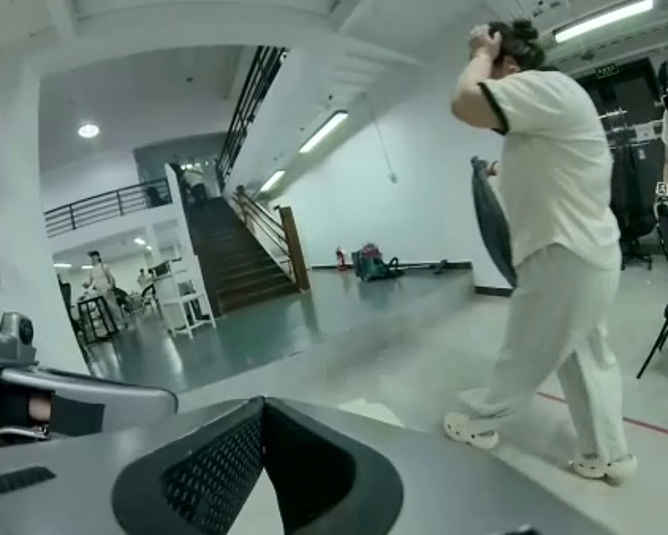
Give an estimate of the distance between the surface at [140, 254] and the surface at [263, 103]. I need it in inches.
~234.7 in
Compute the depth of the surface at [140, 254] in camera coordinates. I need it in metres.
~5.696 m
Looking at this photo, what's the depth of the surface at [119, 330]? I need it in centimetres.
~300.2 cm
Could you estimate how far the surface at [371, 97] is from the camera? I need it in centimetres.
~304.0 cm
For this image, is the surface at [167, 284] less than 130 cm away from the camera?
no
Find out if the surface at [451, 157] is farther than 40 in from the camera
yes
